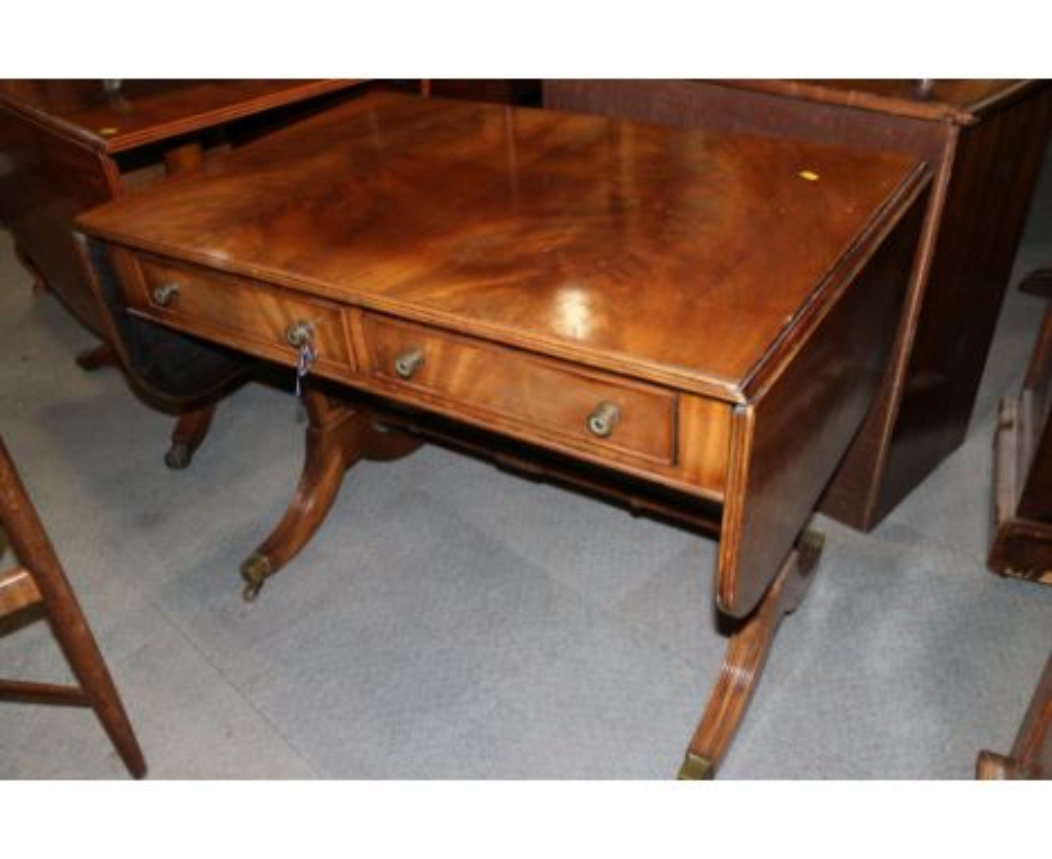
The distance separating the drawer front located at [524, 392] and the spot at [430, 270] is roughly nineteen centimetres.
The Euclidean distance from the spot at [210, 311] to the spot at [365, 662] measures sixty-four centimetres.
The estimated depth of the drawer front located at [524, 392] from the camera is one hundred sixty-seven centimetres.
From where the picture was taken, the spot at [664, 225] is about one hundred seventy-six centimetres away.
From the viewpoint of this photo, the spot at [430, 270] is one hundred seventy-one centimetres away.
